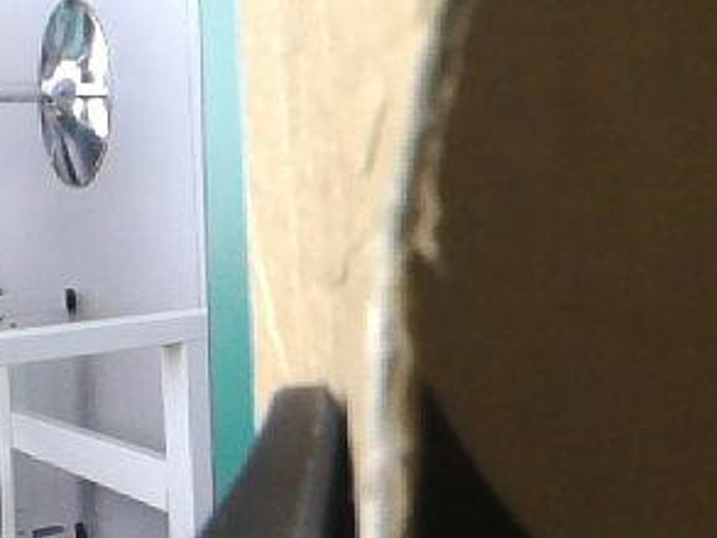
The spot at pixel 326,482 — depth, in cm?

9.7 cm

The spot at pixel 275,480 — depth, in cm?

9.7 cm

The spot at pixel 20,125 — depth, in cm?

281.3 cm

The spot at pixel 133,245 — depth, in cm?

237.5 cm

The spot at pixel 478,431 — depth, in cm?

16.5 cm

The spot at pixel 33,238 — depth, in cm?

278.9 cm

